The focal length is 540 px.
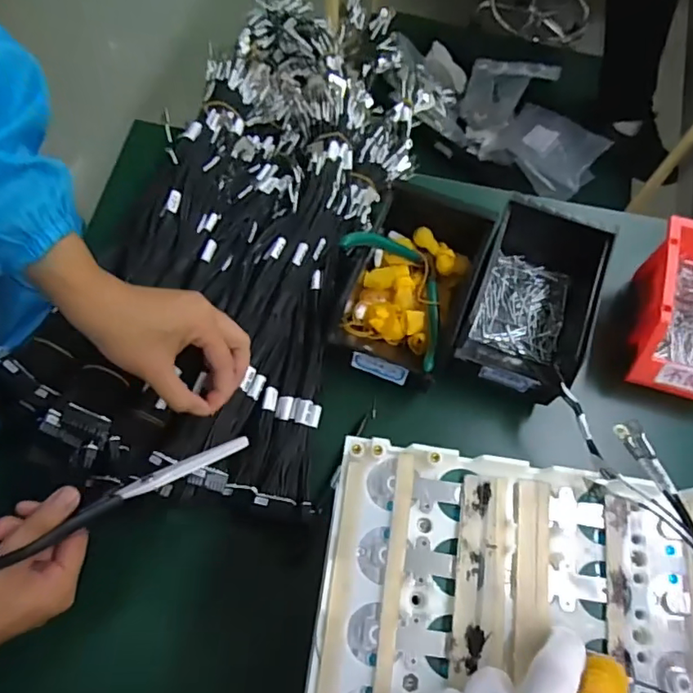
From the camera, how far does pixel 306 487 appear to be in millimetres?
430

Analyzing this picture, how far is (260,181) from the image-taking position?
558 mm

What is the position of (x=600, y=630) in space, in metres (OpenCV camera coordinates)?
(0.142, 0.159, 0.289)

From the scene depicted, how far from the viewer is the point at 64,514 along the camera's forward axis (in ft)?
1.103

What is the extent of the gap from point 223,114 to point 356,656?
48.9 centimetres

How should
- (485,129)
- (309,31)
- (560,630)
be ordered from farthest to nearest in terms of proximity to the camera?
1. (485,129)
2. (309,31)
3. (560,630)

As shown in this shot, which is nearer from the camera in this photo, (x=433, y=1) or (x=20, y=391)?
(x=20, y=391)

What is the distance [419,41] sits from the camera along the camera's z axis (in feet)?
5.359

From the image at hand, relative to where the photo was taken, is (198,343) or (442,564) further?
(198,343)

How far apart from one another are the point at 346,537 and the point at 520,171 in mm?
1371

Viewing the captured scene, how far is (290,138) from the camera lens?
58.9 centimetres

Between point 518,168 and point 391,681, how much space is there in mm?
1422

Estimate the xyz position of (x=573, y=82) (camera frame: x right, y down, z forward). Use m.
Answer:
(0.660, -0.758, 1.682)

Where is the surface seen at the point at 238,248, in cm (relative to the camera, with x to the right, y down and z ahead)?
(-10.2, -9.0, 51.4)

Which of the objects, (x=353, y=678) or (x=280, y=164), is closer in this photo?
(x=353, y=678)

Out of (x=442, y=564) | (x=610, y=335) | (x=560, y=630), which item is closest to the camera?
(x=560, y=630)

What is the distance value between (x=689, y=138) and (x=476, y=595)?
139.1 centimetres

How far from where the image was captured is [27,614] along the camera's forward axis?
330mm

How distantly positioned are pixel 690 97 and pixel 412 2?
129.0cm

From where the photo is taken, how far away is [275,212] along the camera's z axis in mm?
538

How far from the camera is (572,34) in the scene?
2195mm

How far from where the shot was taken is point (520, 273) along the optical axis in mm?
576

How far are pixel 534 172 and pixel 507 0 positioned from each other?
943 millimetres
